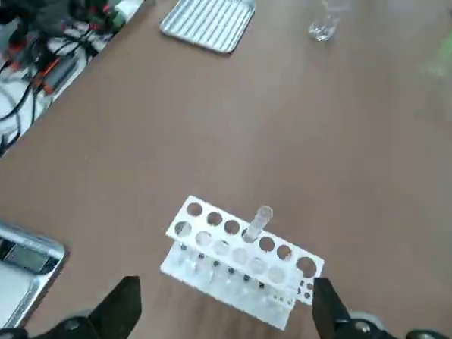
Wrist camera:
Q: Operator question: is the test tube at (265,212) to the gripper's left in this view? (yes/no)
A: no
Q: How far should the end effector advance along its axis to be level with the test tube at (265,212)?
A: 205mm
